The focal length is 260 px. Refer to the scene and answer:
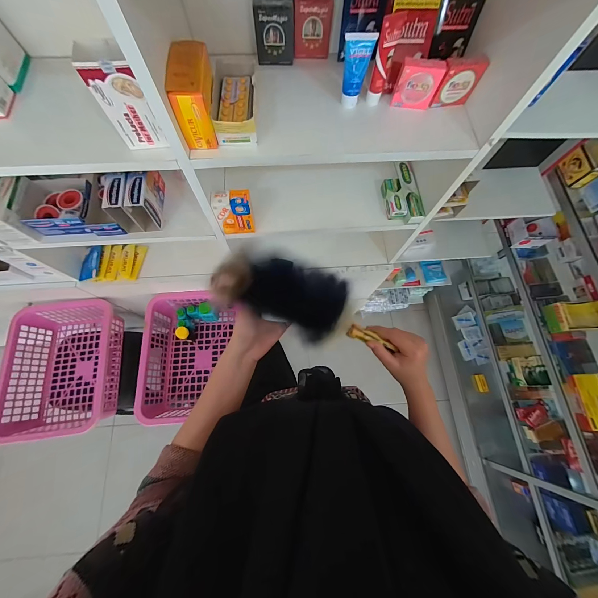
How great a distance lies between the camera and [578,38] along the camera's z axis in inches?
11.77

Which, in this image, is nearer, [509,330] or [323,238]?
[323,238]

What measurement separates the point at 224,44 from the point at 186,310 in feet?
2.408

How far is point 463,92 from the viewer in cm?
44.9

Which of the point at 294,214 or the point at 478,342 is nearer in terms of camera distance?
the point at 294,214

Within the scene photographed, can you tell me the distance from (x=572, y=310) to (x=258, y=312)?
104.3 centimetres

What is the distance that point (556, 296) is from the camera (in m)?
1.094

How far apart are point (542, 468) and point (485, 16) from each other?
1.566m

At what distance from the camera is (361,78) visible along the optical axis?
1.369 ft

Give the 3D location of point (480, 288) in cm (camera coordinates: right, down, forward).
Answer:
(98.5, -5.6, 140.9)

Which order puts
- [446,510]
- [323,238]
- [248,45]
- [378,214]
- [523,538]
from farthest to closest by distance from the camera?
[523,538], [323,238], [378,214], [248,45], [446,510]

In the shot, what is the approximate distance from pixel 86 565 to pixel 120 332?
942 mm

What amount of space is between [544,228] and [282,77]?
3.383ft

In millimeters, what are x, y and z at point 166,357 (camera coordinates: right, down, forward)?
(-478, 212, 941)

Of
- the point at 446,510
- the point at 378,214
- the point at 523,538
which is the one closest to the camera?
the point at 446,510

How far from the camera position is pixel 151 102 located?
0.328 meters

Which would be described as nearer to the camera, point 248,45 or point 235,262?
point 235,262

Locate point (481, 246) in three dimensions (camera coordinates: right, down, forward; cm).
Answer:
(72.0, -20.5, 102.3)

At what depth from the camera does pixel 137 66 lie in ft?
0.955

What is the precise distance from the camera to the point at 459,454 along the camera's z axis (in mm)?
1253

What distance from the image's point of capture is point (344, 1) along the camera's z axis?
0.430 meters

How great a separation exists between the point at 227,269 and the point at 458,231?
3.416 feet

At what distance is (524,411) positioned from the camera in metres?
1.003
